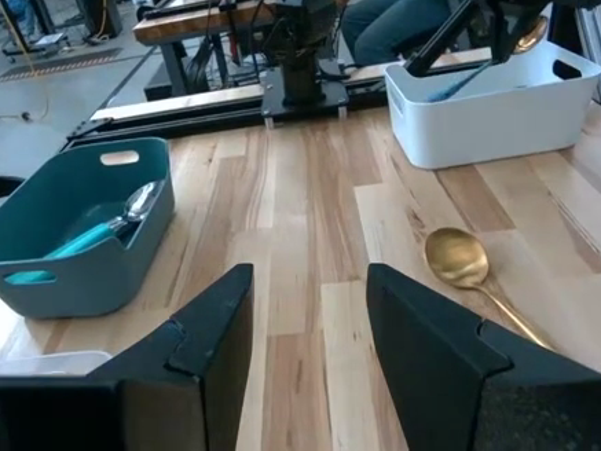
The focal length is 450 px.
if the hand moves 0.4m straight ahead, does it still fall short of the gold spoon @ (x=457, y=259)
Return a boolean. False
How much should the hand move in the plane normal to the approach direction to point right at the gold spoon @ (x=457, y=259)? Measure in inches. To center the gold spoon @ (x=457, y=259) on the tool axis, the gripper moves 5.4in right and 4.2in down.
